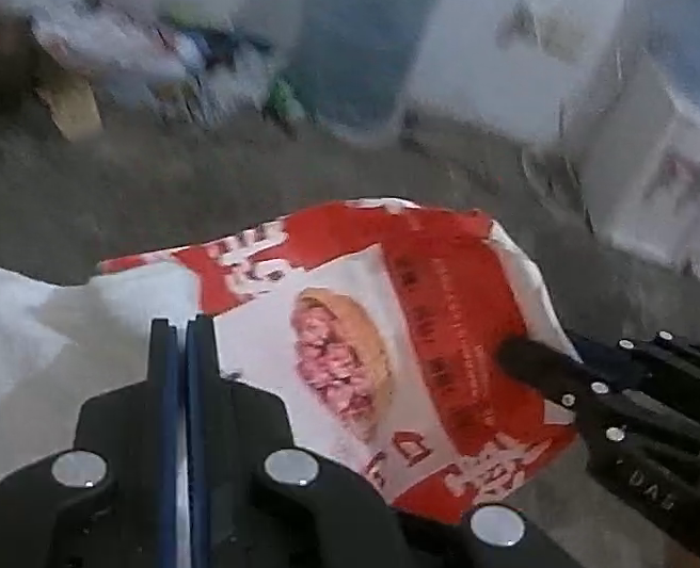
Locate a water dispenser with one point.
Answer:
(693,116)

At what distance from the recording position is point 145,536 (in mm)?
73

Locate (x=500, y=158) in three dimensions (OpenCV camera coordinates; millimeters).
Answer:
(354, -274, 1467)

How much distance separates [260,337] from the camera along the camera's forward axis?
21.6 cm

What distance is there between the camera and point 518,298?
236mm

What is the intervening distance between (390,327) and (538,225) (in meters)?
1.17

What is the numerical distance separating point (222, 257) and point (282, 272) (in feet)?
0.07

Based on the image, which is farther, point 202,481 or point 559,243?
point 559,243

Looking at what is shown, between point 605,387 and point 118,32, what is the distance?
1134 millimetres

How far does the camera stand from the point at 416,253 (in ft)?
0.78

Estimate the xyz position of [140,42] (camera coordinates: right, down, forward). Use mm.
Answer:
(-375, -444, 1100)

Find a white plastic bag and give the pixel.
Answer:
[42, 330]

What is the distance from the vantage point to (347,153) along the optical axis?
125.4cm

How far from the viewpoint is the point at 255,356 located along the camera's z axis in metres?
0.21

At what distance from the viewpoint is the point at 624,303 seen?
1.26m

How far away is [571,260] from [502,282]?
1.13 meters

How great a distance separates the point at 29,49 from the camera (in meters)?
0.96

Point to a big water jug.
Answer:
(368, 21)

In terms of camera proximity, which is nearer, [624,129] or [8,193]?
[8,193]
